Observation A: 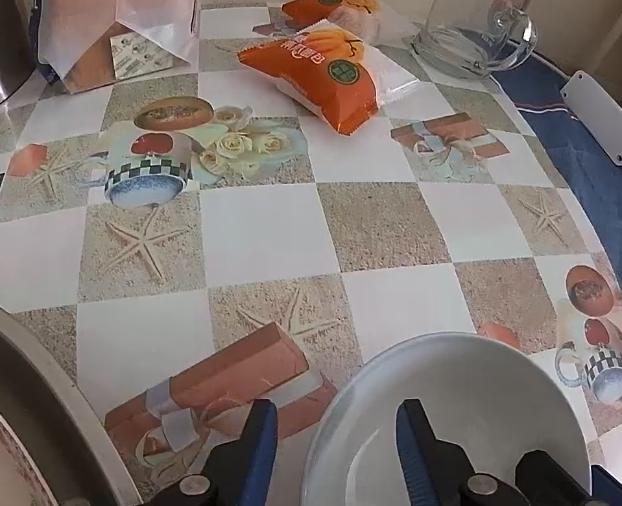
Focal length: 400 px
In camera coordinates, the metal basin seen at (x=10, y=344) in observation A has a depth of 4 inches.
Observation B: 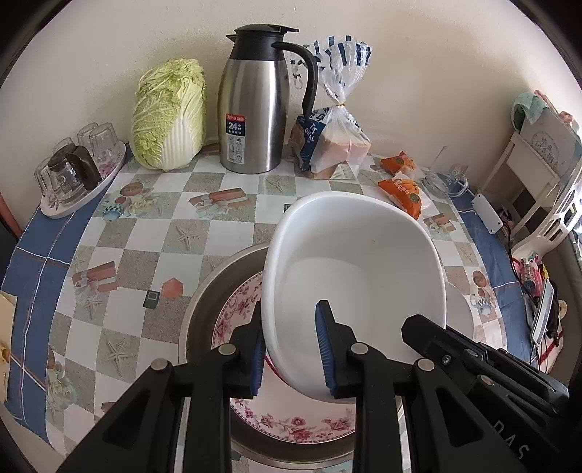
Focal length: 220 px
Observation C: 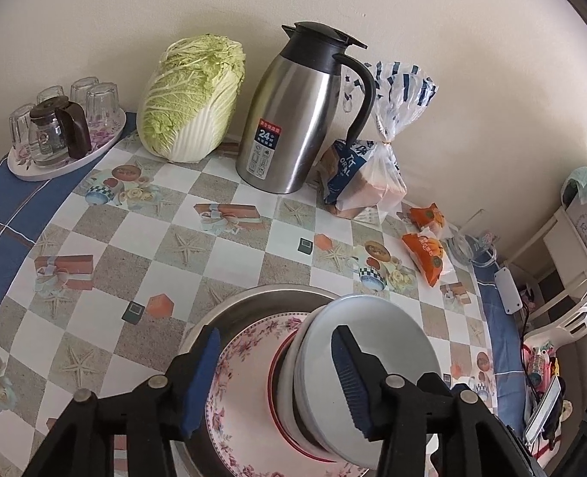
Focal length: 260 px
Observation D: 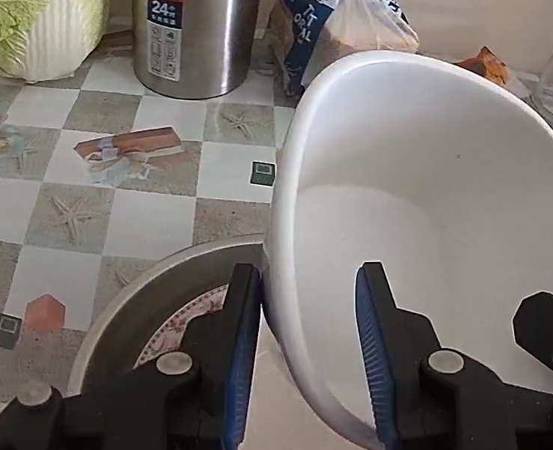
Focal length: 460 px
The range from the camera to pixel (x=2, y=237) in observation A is 7 inches.
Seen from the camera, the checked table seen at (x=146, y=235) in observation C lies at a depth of 12 inches.
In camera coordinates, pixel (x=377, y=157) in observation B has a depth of 19 inches.
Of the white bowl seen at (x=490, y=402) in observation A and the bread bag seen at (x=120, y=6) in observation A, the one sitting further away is the bread bag.
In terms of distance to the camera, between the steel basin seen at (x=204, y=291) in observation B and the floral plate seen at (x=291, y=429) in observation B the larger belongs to the steel basin.
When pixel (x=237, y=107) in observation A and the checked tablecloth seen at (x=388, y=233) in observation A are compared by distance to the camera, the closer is the checked tablecloth seen at (x=388, y=233) in observation A.
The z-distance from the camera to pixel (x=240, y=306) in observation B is 8 inches.
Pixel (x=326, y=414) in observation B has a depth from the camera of 6 inches.
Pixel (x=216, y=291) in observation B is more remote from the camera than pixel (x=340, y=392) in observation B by 5 inches.
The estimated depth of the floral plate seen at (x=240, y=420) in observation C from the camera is 7 inches.
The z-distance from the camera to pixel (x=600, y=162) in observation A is 12 inches.
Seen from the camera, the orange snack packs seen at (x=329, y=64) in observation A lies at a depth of 9 inches.
